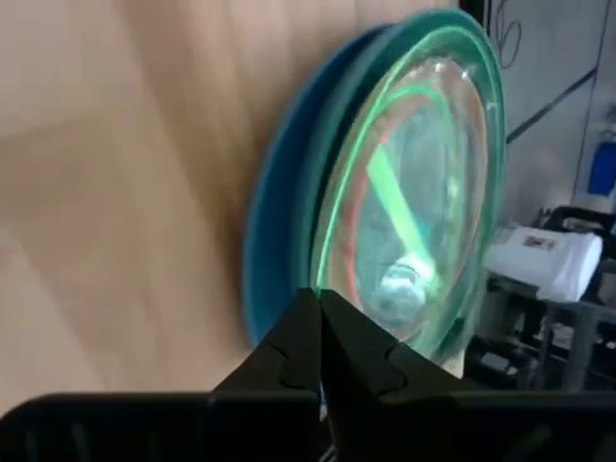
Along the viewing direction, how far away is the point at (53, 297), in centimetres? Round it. I'd say 15cm.
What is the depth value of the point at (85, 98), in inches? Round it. It's about 6in away.
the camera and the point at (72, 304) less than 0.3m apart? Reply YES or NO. YES.
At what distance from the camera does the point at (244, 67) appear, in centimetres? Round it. 20cm, roughly.
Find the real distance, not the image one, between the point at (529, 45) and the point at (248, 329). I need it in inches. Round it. ~122in
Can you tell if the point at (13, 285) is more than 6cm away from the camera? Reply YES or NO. YES.
